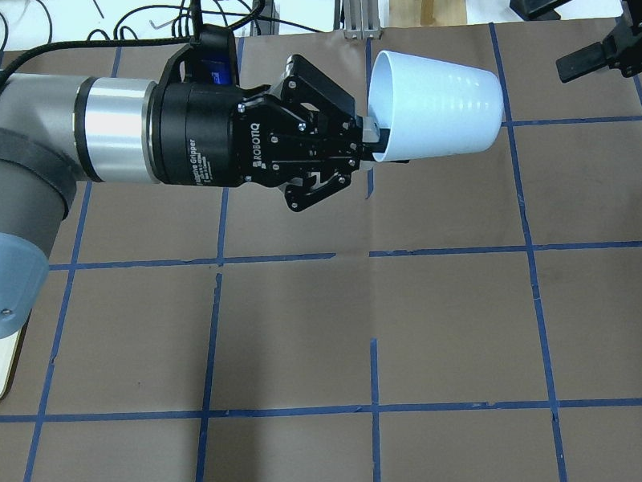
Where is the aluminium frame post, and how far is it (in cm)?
(362, 4), 99.4 cm
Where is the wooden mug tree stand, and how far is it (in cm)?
(429, 7), 114.6 cm
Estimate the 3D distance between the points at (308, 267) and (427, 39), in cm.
50.5
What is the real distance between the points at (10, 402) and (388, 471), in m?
0.56
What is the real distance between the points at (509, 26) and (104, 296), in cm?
86.3
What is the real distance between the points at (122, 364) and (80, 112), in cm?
54.3
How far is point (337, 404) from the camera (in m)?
0.79
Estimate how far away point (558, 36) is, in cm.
104.4
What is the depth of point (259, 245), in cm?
90.2
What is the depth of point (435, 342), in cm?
82.3
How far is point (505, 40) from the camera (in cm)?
104.5
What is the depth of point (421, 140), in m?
0.38
